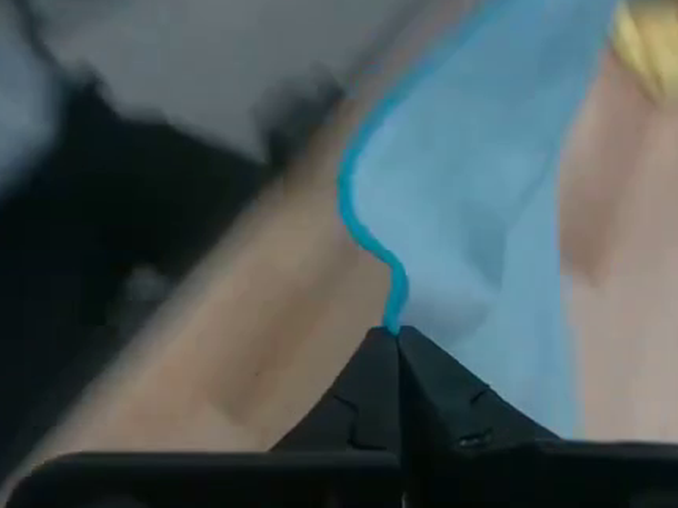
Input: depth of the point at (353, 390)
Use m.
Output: Around 0.074 meters
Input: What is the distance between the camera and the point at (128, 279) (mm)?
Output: Around 351 millimeters
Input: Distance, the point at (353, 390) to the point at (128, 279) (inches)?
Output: Around 12.4 inches
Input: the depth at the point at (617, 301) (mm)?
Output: Around 356 millimeters
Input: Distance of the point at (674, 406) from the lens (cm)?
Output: Around 31.6 centimeters
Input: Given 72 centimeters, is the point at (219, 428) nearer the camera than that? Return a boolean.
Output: True
